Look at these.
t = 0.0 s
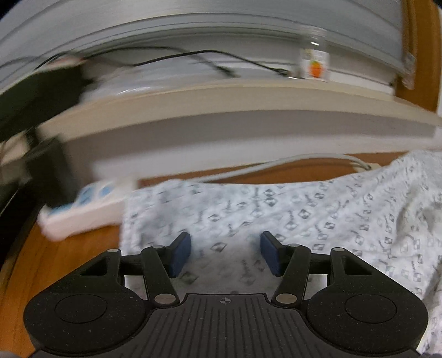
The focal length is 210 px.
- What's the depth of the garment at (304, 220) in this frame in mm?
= 172
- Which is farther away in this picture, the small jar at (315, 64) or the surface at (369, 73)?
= surface at (369, 73)
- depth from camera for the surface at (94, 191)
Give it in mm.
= 187
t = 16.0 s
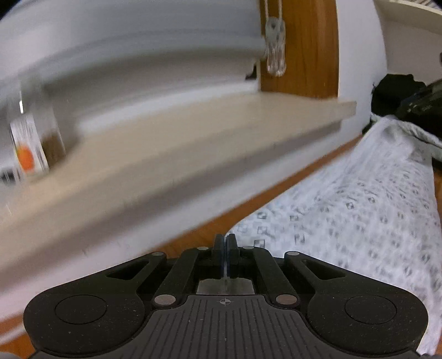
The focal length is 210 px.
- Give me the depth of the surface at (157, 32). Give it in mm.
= 168
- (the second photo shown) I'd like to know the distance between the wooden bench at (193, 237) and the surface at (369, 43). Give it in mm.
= 607
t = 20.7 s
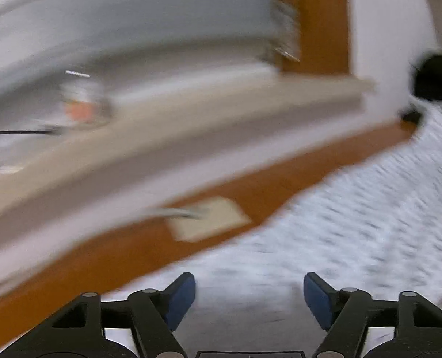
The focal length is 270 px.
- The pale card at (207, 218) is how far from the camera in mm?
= 280
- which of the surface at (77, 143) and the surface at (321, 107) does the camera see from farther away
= surface at (321, 107)
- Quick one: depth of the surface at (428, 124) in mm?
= 462
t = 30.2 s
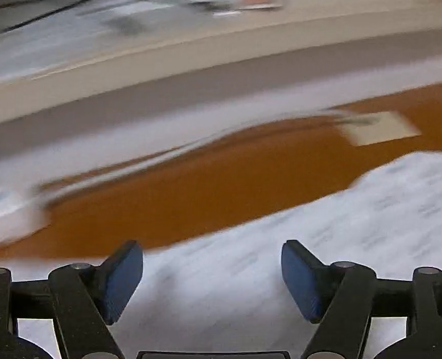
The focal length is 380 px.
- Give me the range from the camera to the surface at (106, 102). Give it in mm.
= 322
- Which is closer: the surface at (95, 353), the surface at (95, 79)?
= surface at (95, 353)
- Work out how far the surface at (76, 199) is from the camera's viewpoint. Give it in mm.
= 314
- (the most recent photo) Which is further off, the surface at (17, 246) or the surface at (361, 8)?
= surface at (361, 8)
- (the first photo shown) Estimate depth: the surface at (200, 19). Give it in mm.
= 205
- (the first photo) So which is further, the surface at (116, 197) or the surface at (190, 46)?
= surface at (190, 46)
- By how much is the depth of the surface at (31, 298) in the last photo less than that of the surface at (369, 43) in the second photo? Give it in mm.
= 250
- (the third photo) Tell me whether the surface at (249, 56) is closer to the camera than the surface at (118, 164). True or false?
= false
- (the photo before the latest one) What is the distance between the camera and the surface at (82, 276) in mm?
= 222
